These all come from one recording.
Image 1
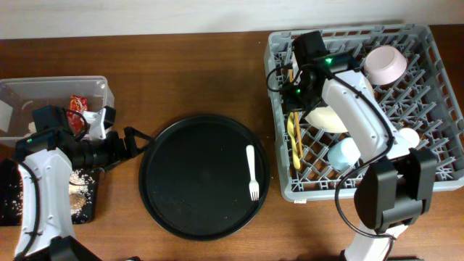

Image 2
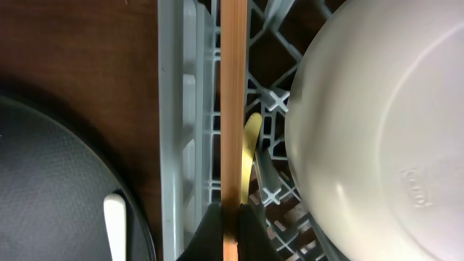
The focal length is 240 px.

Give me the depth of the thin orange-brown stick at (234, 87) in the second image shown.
8 cm
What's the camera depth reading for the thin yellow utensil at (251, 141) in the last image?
19 cm
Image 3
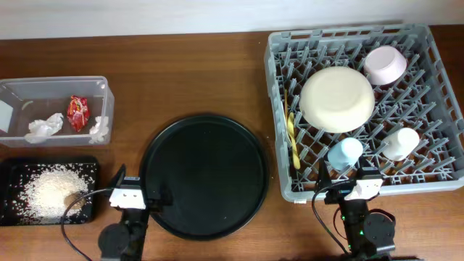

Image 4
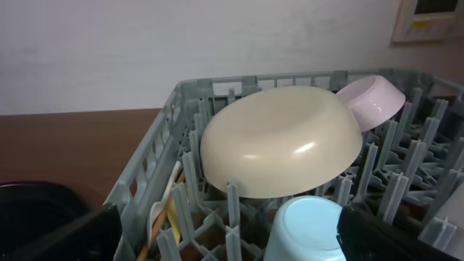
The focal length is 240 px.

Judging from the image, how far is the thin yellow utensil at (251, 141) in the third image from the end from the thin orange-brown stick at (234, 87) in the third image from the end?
11 cm
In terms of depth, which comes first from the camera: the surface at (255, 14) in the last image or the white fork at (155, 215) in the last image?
the white fork at (155, 215) in the last image
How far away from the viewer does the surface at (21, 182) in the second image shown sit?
24 cm
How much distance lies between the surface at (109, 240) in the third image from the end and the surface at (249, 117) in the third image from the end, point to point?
20 cm
